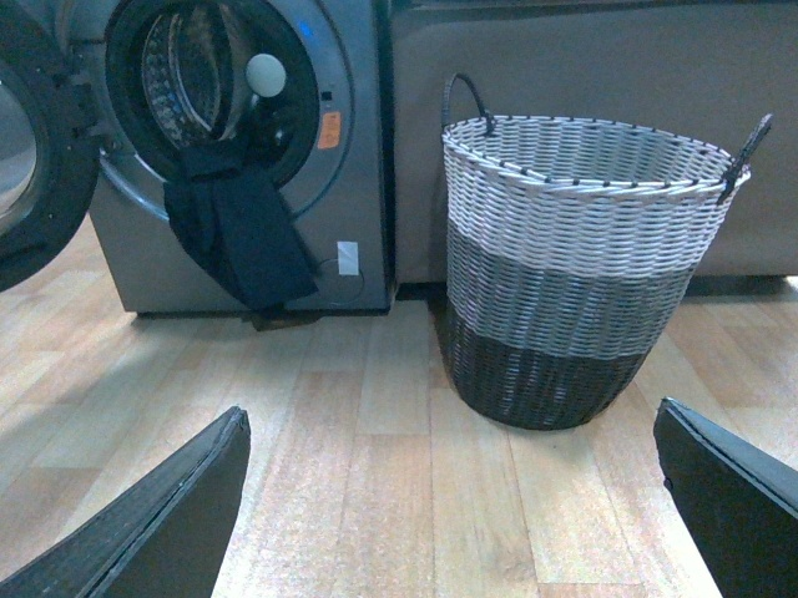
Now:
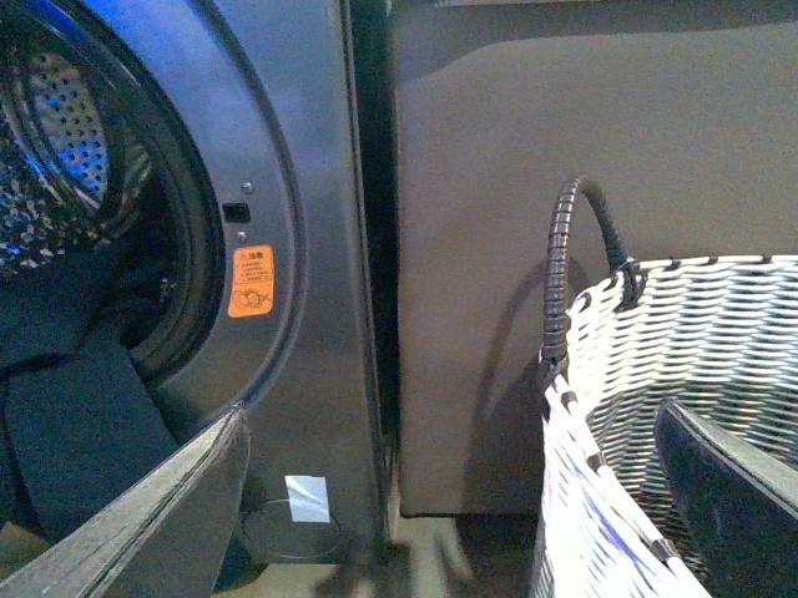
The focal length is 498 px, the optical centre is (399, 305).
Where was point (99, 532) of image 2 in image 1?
on the gripper
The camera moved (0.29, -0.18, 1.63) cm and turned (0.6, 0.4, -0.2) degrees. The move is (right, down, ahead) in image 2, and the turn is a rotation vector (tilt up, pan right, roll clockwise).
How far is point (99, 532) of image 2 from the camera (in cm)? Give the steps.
Same point in image 1: it moves with the camera, so can't triangulate
Depth by eye ≈ 6.8 cm
